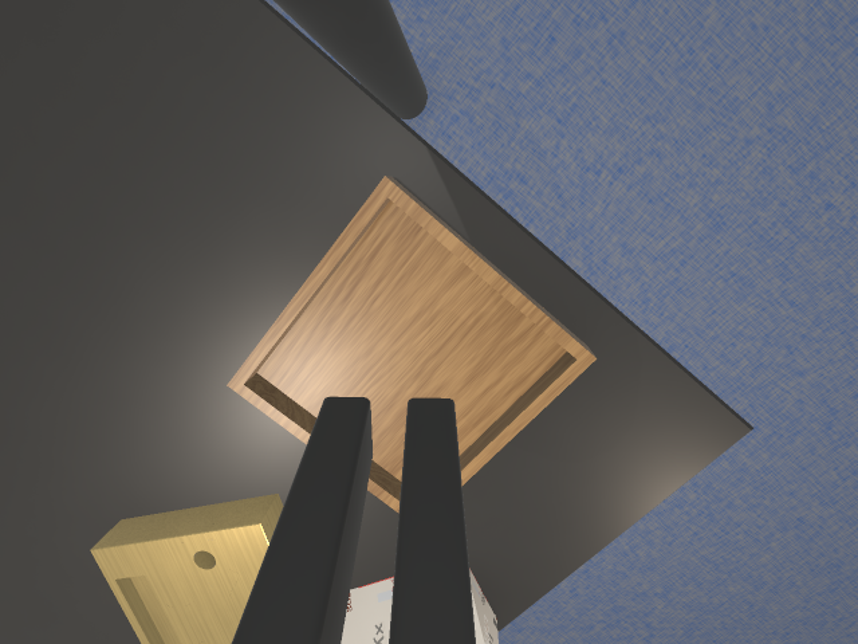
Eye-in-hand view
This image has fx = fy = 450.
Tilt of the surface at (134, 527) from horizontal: 90 deg
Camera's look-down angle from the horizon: 72 deg
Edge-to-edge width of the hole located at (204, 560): 1.4 cm
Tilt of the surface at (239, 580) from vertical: 90 deg
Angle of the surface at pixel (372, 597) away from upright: 43 deg
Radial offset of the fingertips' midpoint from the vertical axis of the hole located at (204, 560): 20.8 cm
